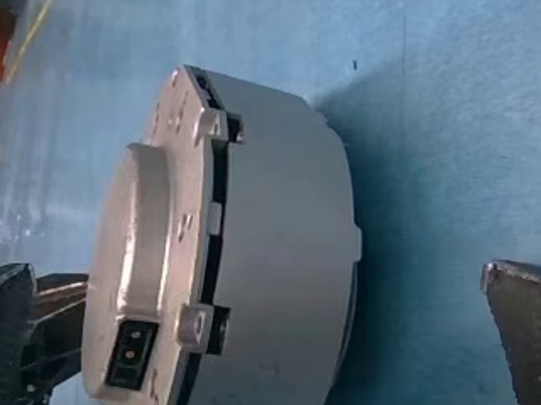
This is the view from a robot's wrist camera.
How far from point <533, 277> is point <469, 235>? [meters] 0.035 m
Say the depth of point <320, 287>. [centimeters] 12.0 cm
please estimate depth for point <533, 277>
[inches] 3.6 in
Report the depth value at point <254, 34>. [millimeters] 219 mm
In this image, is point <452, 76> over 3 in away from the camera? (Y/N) Y
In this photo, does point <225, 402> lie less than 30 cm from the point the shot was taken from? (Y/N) Y
